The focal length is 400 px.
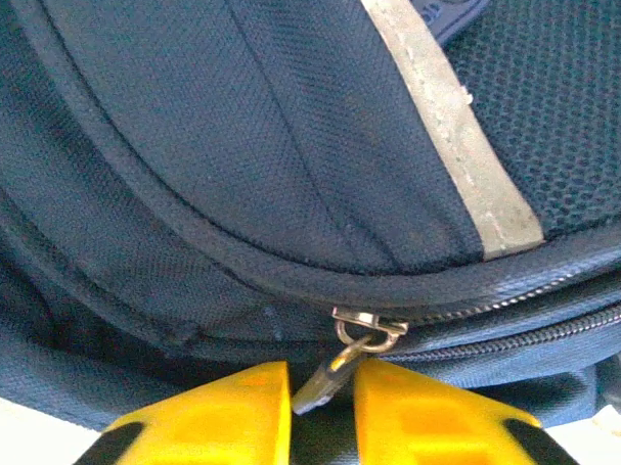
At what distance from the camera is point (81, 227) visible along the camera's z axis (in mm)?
98

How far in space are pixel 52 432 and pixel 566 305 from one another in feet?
0.632

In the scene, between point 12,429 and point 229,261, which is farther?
point 12,429

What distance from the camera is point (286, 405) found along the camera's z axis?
0.257 feet

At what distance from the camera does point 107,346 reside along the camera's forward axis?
111mm

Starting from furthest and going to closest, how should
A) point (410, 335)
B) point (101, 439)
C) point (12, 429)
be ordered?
point (12, 429)
point (410, 335)
point (101, 439)

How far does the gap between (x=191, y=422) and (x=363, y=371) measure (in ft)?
0.112

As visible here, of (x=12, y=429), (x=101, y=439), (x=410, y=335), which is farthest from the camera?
(x=12, y=429)

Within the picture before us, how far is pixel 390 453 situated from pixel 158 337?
0.216ft

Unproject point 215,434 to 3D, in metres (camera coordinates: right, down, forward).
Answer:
(-0.015, 0.031, 0.062)

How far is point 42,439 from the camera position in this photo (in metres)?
0.165

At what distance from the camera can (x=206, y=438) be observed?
60mm

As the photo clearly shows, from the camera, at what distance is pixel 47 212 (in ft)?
0.324

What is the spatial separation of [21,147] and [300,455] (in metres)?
0.099

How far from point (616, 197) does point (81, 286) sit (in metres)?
0.117

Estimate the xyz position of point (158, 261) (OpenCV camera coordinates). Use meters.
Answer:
(-0.037, 0.007, 0.096)

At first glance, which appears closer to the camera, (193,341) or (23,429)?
(193,341)

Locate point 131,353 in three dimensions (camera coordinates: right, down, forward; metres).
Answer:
(-0.048, 0.033, 0.109)

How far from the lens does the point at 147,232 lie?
9.5 centimetres

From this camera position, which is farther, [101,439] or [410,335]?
[410,335]

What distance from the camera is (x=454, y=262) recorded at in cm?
7.4

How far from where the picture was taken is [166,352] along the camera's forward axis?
103mm
